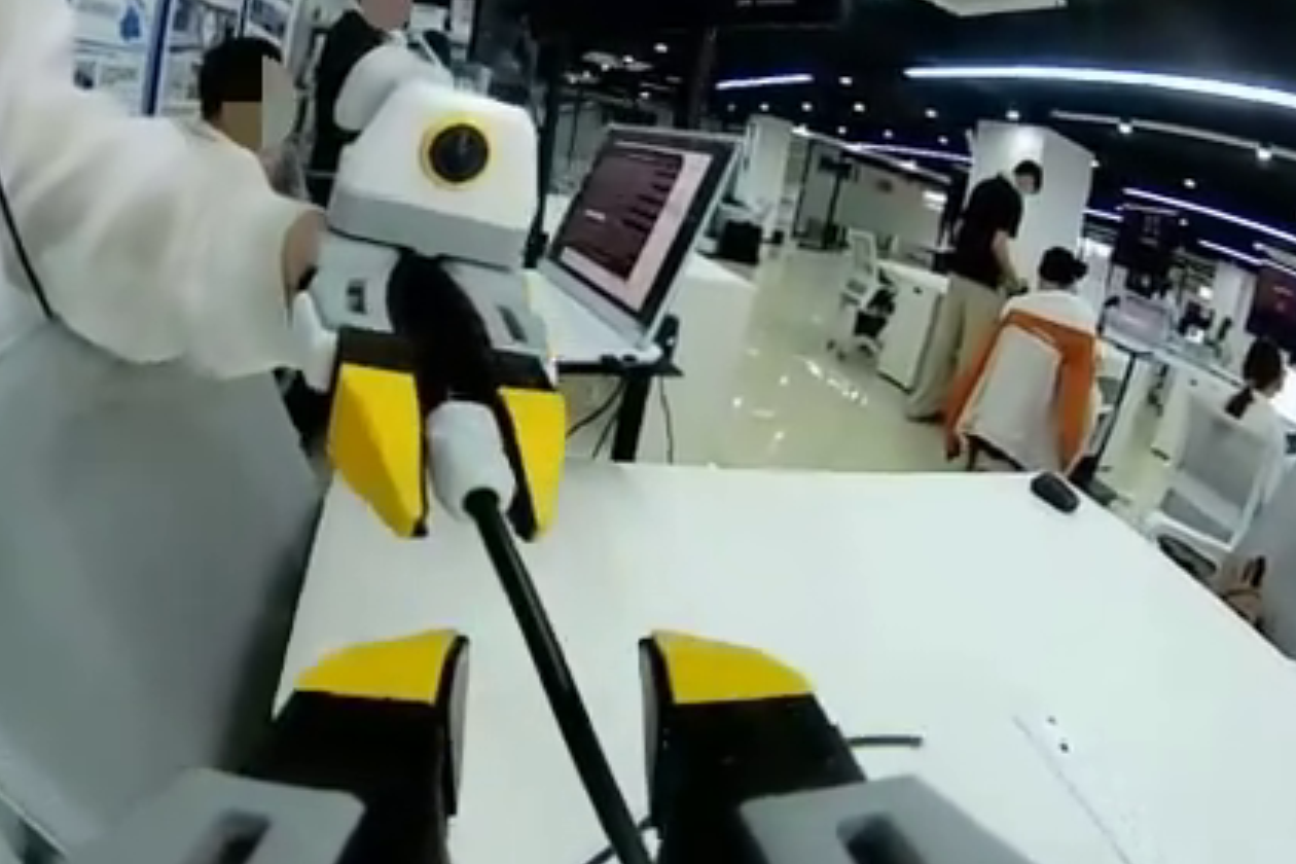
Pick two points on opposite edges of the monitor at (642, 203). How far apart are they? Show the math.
Real size ≈ 23.6 cm
Opposite edges: (592, 307), (677, 132)
Apparent size = sqrt((677 - 592)^2 + (307 - 132)^2) = 195 px
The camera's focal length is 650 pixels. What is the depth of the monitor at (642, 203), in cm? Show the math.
Depth = focal length * real size / apparent size = 650 * 23.6 / 195 = 78.7 cm
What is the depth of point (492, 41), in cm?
139.8
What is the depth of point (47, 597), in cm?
21.7
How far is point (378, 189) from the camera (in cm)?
22.9
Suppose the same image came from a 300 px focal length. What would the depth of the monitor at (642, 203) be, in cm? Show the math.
Depth = focal length * real size / apparent size = 300 * 23.6 / 195 = 36.3 cm
